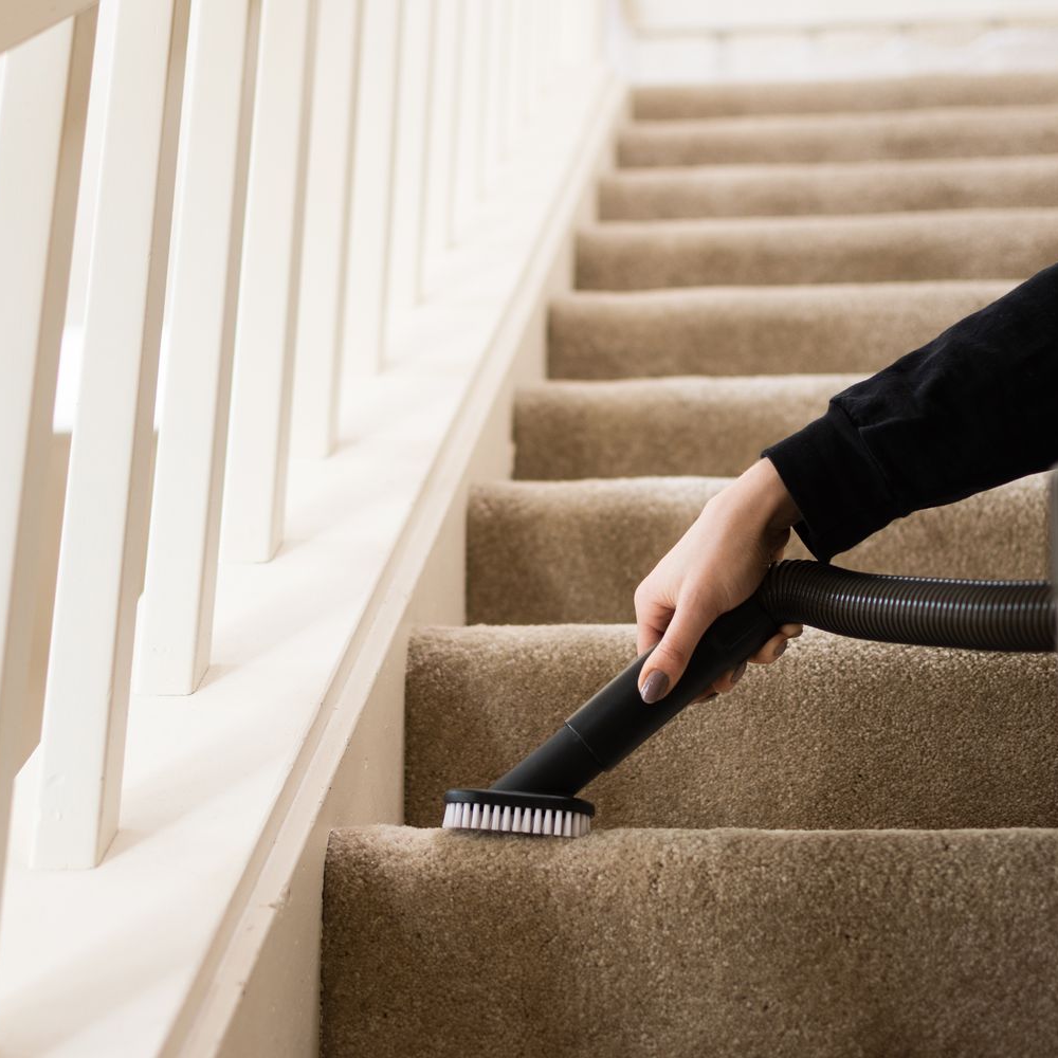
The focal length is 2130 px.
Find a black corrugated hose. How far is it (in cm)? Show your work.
Pixel: (912, 606)
Edge pixels: (760, 590), (1055, 622)
Span in pixels = √((1055 - 760)² + (622 - 590)²) = 297 px
Actual span ≈ 22.8 cm
Distance = focal length × actual span / span in pixels = 2130 × 22.8 / 297 = 163.5 cm
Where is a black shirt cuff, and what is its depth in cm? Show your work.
Pixel: (833, 485)
Edge pixels: (810, 422), (855, 544)
Span in pixels = √((855 - 810)² + (544 - 422)²) = 130 px
Actual span ≈ 10.9 cm
Distance = focal length × actual span / span in pixels = 2130 × 10.9 / 130 = 178.6 cm
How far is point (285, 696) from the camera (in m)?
1.97
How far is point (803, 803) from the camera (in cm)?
212.2
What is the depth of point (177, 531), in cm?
197.1
